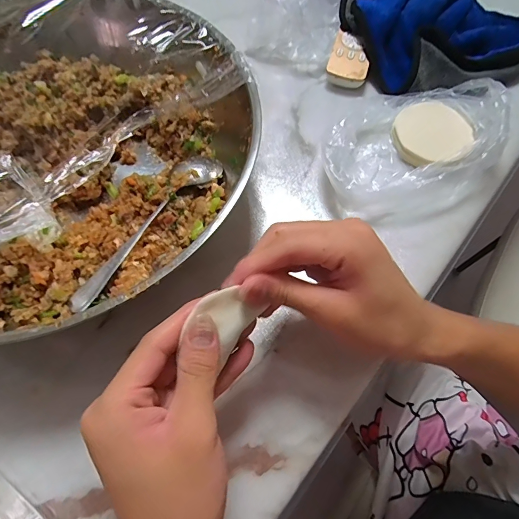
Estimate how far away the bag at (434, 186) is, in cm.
37.1
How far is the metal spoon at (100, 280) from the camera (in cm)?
32.1
